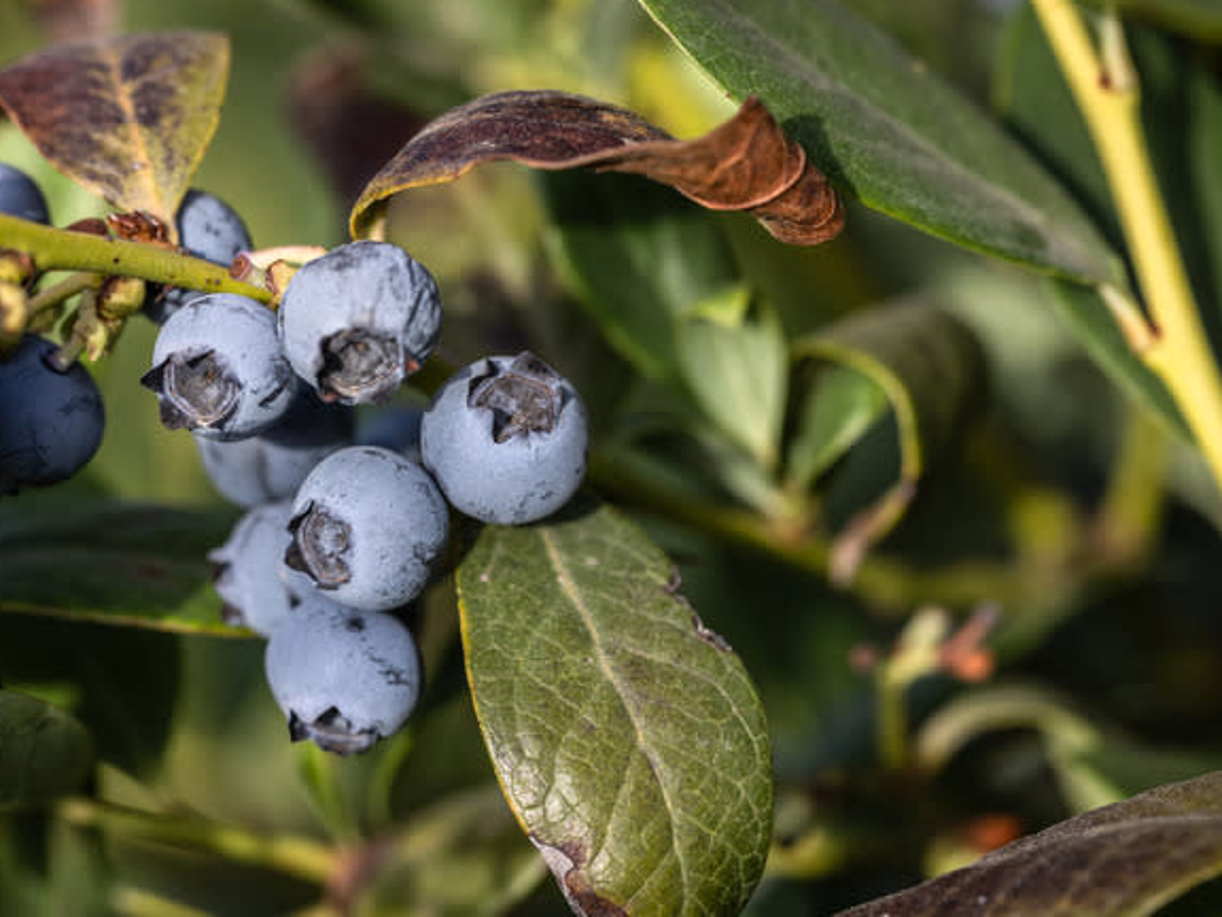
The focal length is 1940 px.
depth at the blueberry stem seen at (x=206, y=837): 22.2 cm
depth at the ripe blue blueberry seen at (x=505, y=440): 16.3 cm
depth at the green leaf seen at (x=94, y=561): 19.5 cm
